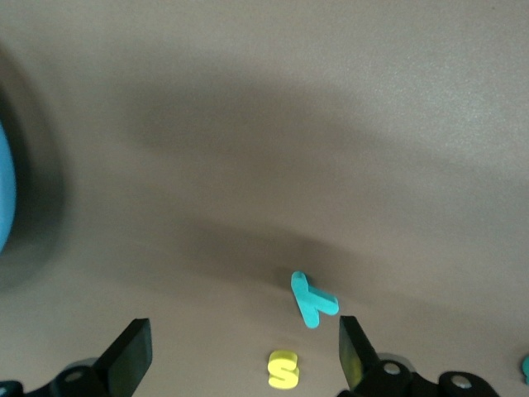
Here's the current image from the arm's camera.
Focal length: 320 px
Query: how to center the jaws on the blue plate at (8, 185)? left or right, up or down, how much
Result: Left 133mm and up 70mm
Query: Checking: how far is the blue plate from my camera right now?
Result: ~176mm
